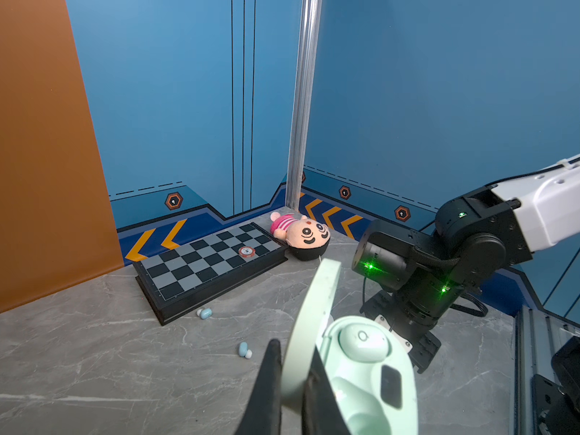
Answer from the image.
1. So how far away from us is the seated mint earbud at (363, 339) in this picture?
10.3 centimetres.
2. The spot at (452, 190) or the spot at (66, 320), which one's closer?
The spot at (66, 320).
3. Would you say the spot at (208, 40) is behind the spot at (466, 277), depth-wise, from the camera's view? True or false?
True.
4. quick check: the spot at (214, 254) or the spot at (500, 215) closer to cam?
The spot at (500, 215).
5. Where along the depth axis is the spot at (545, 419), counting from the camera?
35.5 centimetres.
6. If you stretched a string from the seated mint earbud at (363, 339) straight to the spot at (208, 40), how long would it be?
67.8 centimetres.
